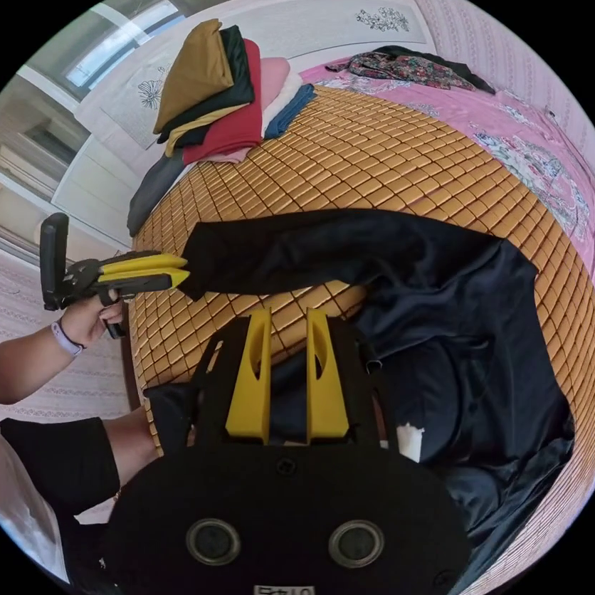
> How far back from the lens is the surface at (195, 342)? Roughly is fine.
0.29 m
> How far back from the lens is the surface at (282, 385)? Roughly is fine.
0.23 m
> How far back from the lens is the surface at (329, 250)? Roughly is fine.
0.27 m
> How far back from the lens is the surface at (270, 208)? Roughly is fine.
0.33 m
